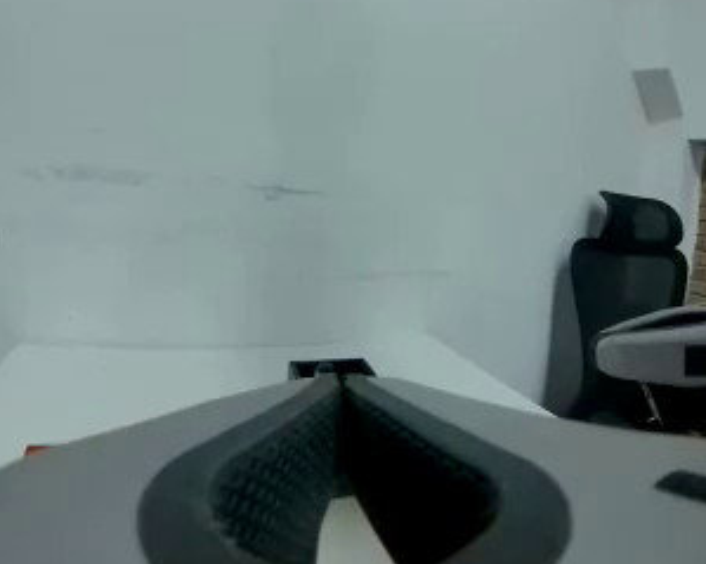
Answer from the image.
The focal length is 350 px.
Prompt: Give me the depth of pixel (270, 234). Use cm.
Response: The distance between the lens and pixel (270, 234) is 58.9 centimetres.

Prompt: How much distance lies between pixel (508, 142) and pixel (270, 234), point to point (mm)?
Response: The segment joining pixel (508, 142) and pixel (270, 234) has a length of 600 millimetres.

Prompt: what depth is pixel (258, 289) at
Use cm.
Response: The camera is separated from pixel (258, 289) by 60.8 centimetres.

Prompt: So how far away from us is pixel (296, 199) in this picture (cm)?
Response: The camera is separated from pixel (296, 199) by 59.0 centimetres.

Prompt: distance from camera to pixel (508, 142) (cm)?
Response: The camera is separated from pixel (508, 142) by 77.0 centimetres.

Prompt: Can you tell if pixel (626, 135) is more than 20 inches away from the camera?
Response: Yep

